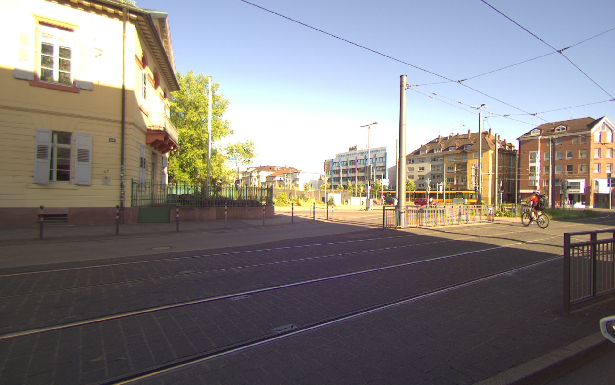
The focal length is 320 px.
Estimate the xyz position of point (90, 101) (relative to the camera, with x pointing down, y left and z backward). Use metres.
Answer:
(-3.71, 9.15, -13.14)

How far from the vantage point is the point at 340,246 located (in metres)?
8.20

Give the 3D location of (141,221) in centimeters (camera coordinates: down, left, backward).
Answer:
(112, 749, -1401)

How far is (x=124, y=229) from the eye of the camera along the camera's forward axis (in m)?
11.6

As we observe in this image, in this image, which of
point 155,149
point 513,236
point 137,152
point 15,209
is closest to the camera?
point 513,236

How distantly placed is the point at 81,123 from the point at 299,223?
33.1ft

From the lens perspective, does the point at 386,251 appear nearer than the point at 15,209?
Yes

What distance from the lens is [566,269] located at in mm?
6037

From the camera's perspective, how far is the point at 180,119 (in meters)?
53.9

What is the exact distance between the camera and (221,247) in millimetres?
7963

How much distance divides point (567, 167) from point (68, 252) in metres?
101

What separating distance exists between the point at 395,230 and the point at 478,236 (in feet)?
9.23

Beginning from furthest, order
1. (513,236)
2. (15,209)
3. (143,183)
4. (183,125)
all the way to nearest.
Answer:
(183,125) → (143,183) → (15,209) → (513,236)

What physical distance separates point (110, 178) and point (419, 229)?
42.9ft

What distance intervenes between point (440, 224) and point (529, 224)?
499cm

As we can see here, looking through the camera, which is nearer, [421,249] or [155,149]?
[421,249]

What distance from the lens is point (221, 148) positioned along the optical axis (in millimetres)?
58225

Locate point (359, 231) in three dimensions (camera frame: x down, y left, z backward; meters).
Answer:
(1.28, -1.81, -11.41)

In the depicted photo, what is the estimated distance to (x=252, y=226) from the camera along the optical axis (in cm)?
1378

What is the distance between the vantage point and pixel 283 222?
50.4ft

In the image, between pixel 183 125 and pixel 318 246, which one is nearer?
pixel 318 246

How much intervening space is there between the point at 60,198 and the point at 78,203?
63 cm

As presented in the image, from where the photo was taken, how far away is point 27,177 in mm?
12140
